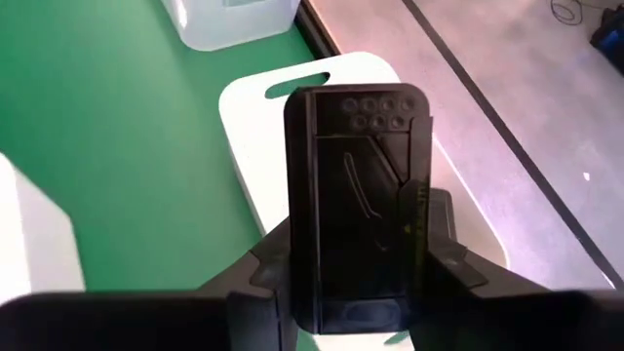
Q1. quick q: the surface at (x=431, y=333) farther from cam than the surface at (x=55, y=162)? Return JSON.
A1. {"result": false}

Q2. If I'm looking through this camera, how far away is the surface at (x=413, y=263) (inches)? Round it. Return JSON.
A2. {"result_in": 3}

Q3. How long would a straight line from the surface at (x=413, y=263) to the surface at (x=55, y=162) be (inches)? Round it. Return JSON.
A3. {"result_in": 11}

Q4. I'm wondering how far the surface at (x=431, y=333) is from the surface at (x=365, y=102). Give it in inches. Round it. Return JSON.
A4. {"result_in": 2}

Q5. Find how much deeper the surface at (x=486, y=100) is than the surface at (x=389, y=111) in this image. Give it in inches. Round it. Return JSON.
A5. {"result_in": 66}

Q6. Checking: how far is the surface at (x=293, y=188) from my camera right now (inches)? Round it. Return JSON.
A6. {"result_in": 3}

